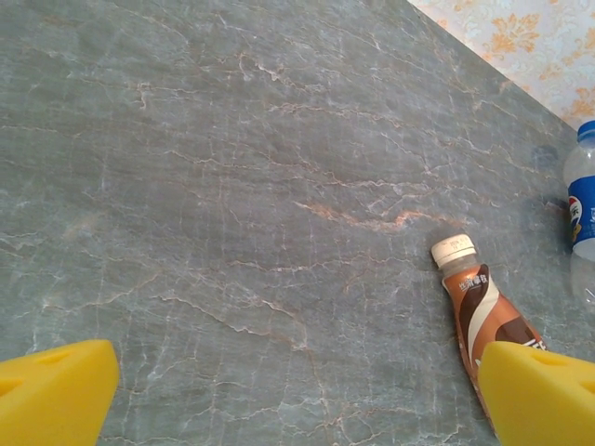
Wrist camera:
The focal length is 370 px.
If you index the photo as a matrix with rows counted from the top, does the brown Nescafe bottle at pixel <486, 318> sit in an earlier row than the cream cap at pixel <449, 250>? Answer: No.
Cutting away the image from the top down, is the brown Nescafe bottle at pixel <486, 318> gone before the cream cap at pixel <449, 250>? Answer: No.
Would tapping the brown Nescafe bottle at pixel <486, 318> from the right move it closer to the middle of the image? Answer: Yes.
